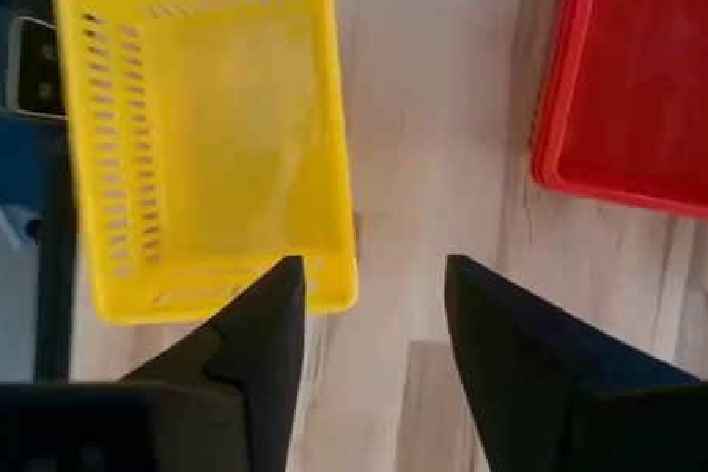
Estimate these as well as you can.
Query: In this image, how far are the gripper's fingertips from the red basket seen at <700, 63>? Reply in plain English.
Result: Straight-line range from the fingertips to the red basket seen at <700, 63>: 0.232 meters.
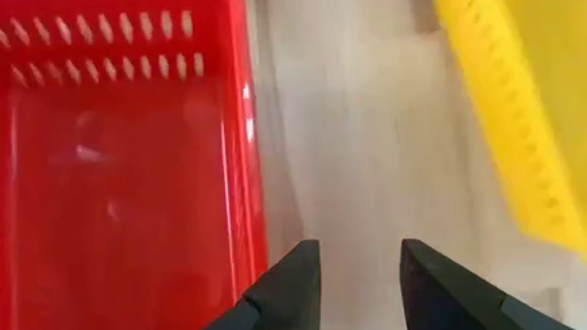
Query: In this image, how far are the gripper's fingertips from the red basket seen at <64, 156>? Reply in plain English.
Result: Straight-line range from the fingertips to the red basket seen at <64, 156>: 0.153 meters.
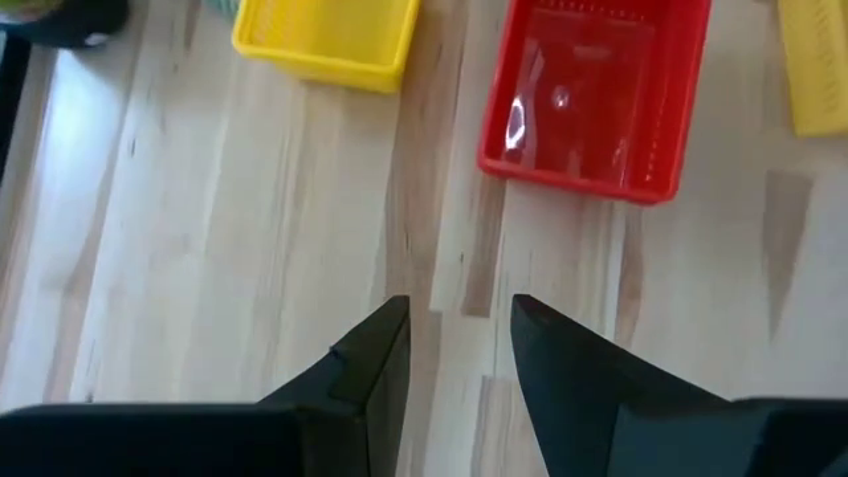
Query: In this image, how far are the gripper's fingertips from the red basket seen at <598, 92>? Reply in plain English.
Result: Straight-line range from the fingertips to the red basket seen at <598, 92>: 0.275 meters.
